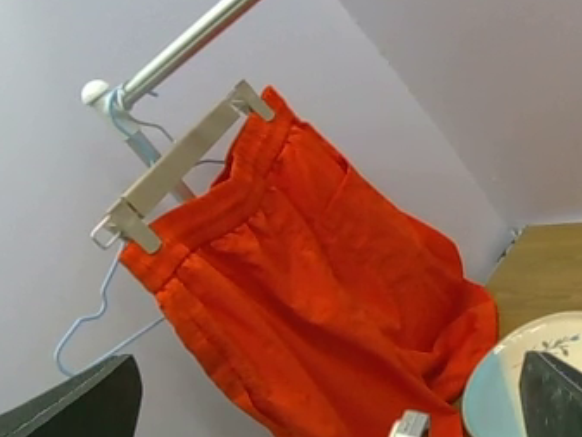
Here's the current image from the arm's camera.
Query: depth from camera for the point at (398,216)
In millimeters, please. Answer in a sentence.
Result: The point at (398,216) sits 870 mm from the camera.
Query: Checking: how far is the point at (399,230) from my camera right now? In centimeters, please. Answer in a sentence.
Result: From the viewpoint of this photo, the point at (399,230) is 85.6 cm away.
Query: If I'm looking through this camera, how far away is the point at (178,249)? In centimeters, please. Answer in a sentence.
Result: The estimated depth of the point at (178,249) from the camera is 66.1 cm.
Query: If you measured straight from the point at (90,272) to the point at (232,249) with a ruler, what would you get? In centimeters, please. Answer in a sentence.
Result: The point at (232,249) lies at a distance from the point at (90,272) of about 21.9 cm.
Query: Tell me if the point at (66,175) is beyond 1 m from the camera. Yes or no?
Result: no
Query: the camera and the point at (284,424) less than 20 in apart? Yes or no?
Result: no
